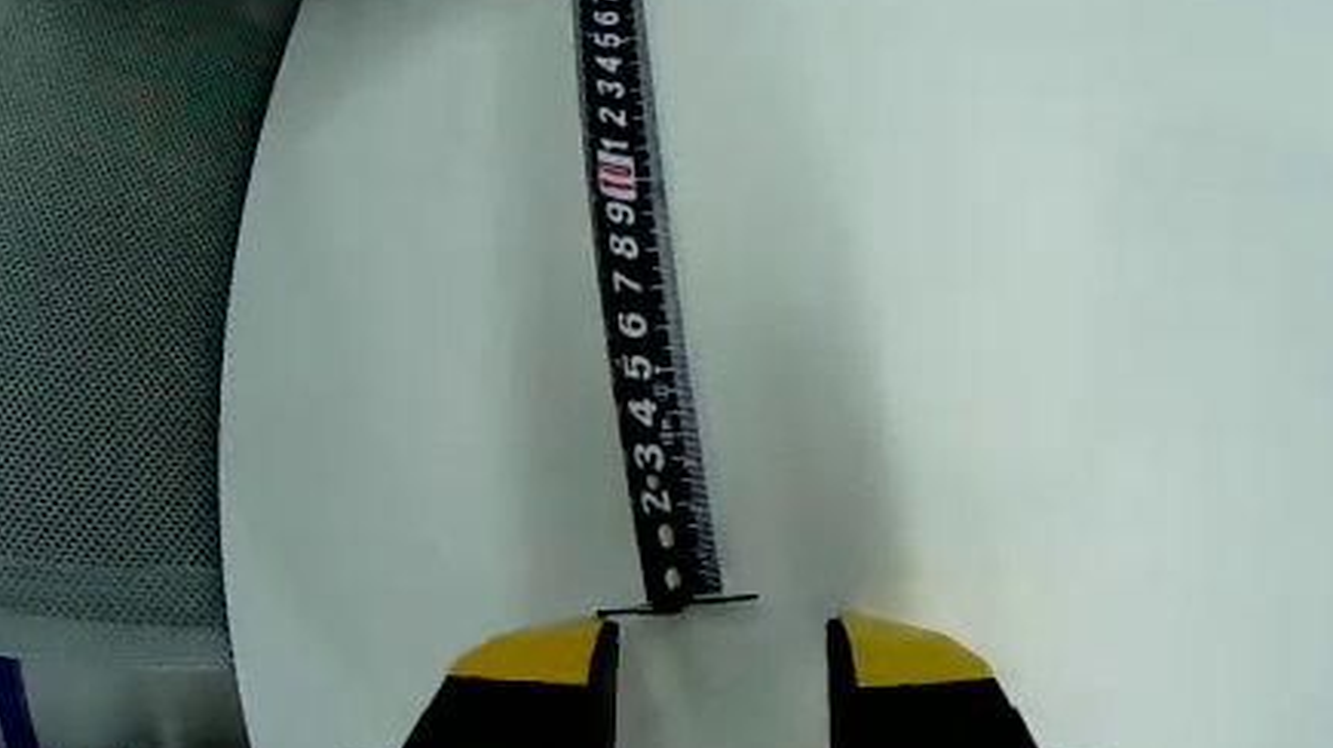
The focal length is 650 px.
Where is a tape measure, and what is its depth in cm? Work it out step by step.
Position in the image: (654, 390)
Endpoints: (596, 253), (669, 243)
Apparent span = sqrt((669 - 596)**2 + (253 - 243)**2) = 74 px
True span ~ 1.8 cm
Distance = focal length * true span / apparent span = 650 * 1.8 / 74 = 15.8 cm
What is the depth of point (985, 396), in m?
0.131
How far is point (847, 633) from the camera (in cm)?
9.5
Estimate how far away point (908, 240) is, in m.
0.146
